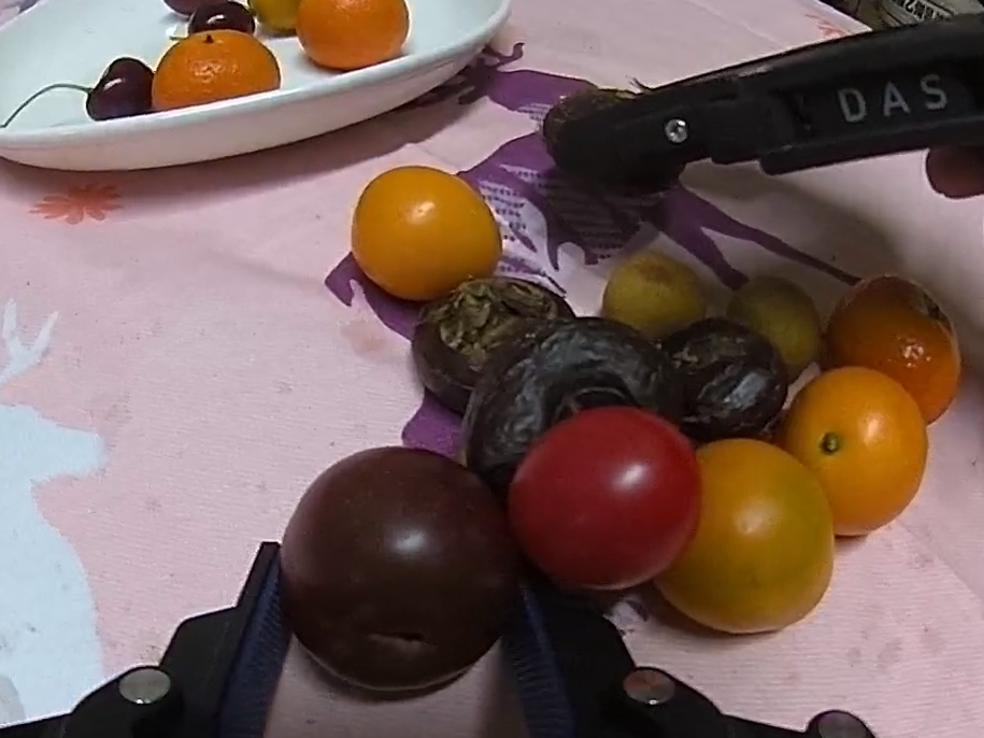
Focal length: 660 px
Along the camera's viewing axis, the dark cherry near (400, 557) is 0.095 m out.
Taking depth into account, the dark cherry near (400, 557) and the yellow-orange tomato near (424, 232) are 0.088 m apart.
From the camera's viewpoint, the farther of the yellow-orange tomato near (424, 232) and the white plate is the white plate.
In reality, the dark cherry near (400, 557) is 0.038 m wide.
